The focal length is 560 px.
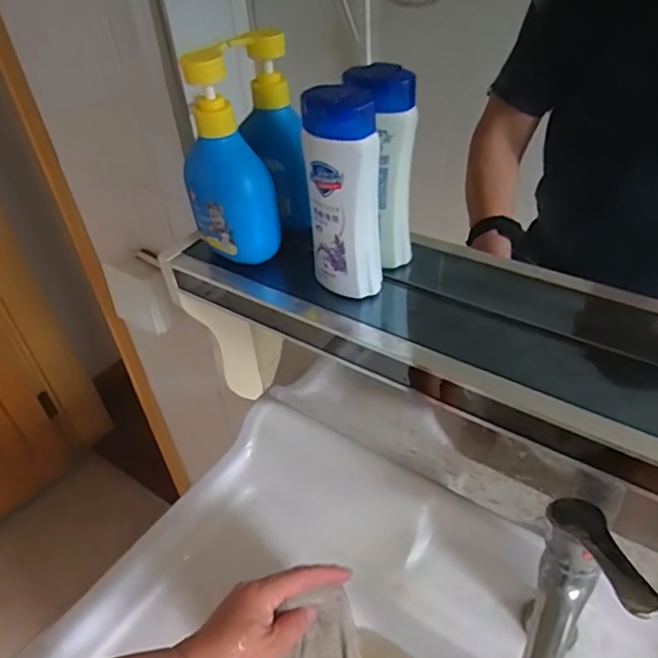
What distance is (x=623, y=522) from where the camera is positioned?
0.628 m

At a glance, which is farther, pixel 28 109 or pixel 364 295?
pixel 28 109

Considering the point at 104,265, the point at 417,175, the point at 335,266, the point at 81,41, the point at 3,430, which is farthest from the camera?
the point at 417,175

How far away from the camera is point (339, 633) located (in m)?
0.500

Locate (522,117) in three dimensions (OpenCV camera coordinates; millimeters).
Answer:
(278, -303, 802)

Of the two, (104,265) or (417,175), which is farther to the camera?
(417,175)

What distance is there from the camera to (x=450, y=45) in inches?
66.77

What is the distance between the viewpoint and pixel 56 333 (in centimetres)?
155.9

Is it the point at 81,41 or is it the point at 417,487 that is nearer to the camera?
the point at 417,487

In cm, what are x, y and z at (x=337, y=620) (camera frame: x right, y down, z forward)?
(0.8, 25.9, 49.8)

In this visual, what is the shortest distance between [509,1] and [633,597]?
1.667m

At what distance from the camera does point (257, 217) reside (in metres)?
0.473

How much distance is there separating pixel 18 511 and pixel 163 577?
4.136ft

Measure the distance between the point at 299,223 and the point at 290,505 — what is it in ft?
1.174

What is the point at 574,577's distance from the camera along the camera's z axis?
1.461ft

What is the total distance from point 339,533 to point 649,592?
35.7cm

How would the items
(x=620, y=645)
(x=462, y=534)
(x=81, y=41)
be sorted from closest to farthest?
(x=620, y=645), (x=462, y=534), (x=81, y=41)

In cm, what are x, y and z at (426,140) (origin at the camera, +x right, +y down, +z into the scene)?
(34.2, -66.4, 196.6)

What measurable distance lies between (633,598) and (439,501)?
0.255 metres

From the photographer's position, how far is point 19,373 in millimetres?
1514

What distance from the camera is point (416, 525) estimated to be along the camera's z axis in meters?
0.612

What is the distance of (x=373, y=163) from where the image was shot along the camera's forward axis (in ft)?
1.264

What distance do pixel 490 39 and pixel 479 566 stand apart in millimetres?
1578
